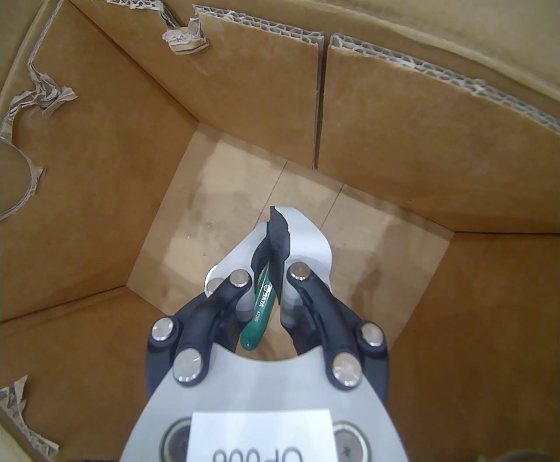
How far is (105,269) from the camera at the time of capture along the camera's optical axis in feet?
0.711

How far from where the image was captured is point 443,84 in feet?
0.193

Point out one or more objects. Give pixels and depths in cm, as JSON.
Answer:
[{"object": "box", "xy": [393, 153], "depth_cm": 10.9}]

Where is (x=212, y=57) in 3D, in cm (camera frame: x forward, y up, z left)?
(10.1, 8.3, 2.9)

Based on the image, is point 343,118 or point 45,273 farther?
point 45,273

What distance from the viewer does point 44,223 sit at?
148mm

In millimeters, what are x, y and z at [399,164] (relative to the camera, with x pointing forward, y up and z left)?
(118, 34, -74)

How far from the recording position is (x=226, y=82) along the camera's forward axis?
119 millimetres

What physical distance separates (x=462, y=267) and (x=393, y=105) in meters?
0.151

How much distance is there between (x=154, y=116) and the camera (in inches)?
7.40

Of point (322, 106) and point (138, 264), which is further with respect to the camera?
point (138, 264)

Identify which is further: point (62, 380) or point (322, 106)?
point (62, 380)

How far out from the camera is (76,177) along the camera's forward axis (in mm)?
155

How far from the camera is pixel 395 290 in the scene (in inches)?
7.65

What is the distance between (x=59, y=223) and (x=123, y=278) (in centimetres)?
11.2

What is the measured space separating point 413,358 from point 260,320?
0.437 ft

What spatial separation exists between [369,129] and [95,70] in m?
0.179

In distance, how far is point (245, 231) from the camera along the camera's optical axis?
0.744 ft
